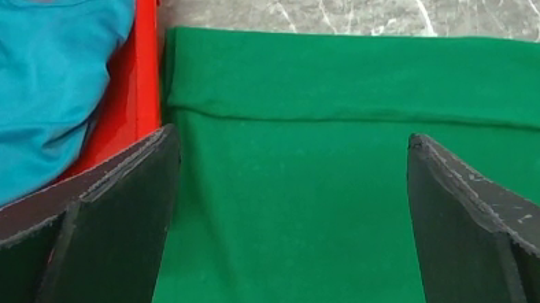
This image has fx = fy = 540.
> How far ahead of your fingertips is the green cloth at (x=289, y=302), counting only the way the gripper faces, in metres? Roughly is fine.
That'd be 0.03 m.
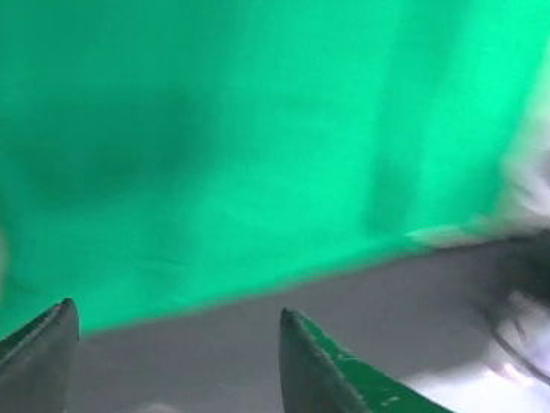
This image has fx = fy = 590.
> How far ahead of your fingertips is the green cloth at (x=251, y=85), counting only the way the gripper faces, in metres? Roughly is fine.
That'd be 0.10 m.
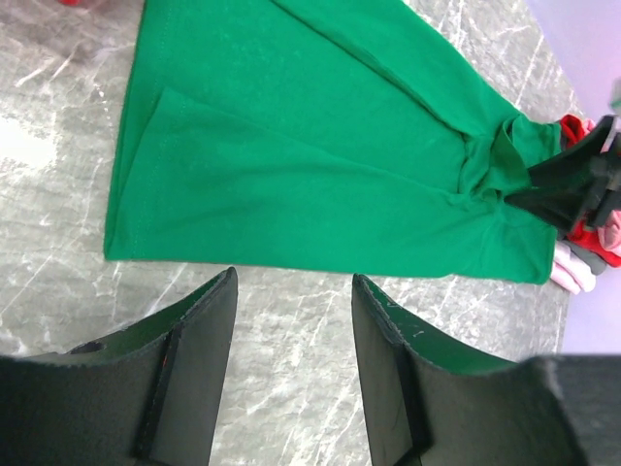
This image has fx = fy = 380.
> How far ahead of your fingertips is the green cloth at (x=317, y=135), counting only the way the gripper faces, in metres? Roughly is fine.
That'd be 0.19 m.
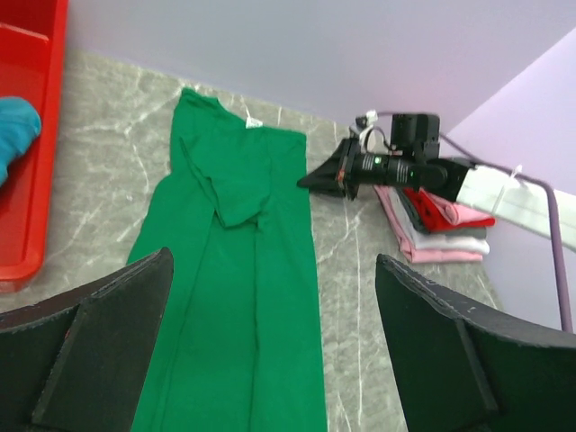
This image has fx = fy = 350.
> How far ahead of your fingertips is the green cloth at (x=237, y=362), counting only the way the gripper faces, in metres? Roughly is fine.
That'd be 0.05 m.
